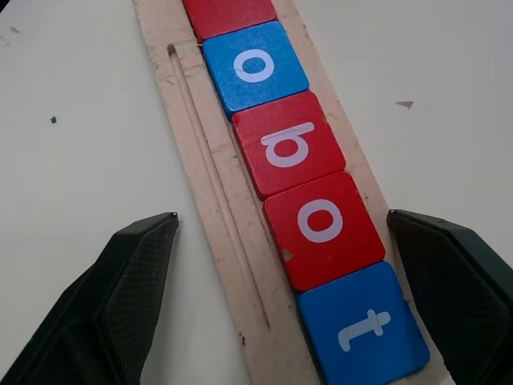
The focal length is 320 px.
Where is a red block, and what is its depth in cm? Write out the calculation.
Position in the image: (228, 15)
Opposite edges: (190, 21), (269, 21)
Size in pixels = 269 − 190 = 79 px
Physical size ≈ 2.8 cm
Depth = focal length × physical size ÷ size in pixels = 320 × 2.8 ÷ 79 = 11.3 cm
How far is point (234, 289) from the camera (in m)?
0.092
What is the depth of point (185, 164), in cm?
10.1
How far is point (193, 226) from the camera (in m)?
0.107
